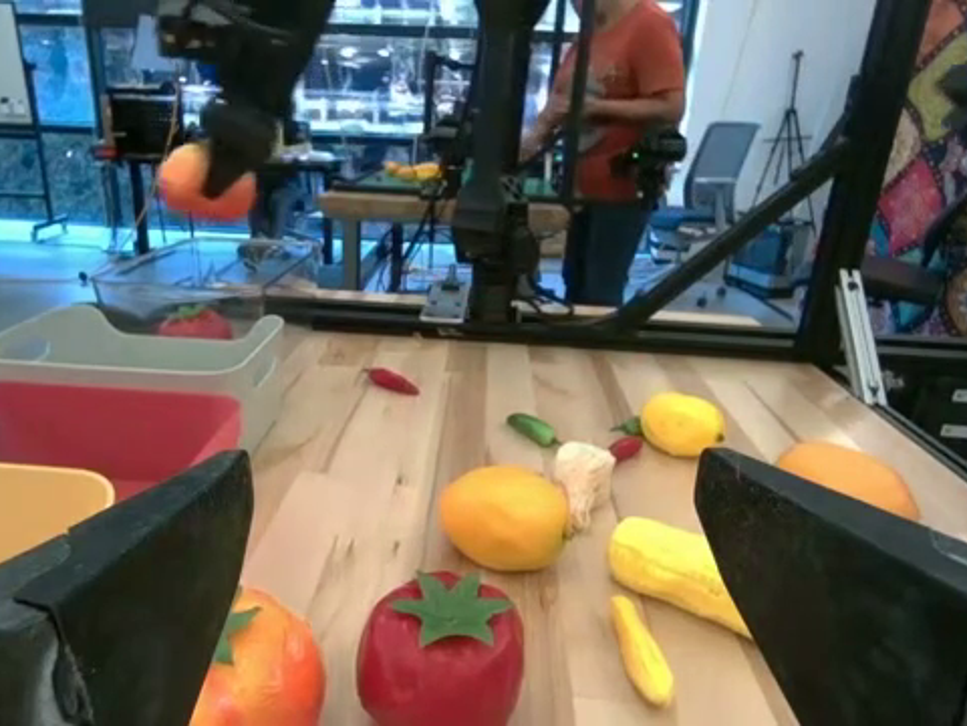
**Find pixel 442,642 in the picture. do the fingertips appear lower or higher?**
higher

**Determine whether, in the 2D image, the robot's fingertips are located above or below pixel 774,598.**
above

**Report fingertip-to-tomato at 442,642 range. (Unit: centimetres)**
roughly 15.1 cm

